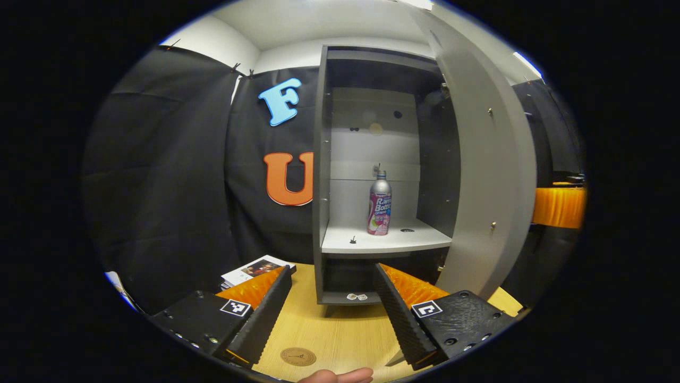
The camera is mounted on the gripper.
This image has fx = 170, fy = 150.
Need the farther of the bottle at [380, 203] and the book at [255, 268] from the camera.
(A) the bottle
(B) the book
B
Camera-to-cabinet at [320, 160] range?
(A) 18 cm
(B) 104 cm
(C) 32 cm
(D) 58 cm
C
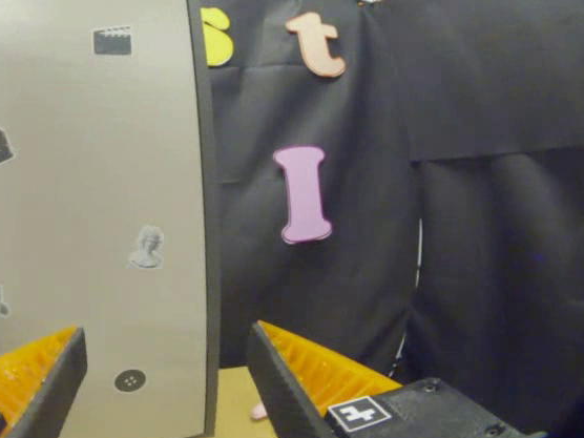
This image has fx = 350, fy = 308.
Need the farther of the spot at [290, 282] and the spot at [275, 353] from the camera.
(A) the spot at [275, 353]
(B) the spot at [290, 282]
B
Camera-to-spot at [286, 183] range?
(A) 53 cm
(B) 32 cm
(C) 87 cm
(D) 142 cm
C
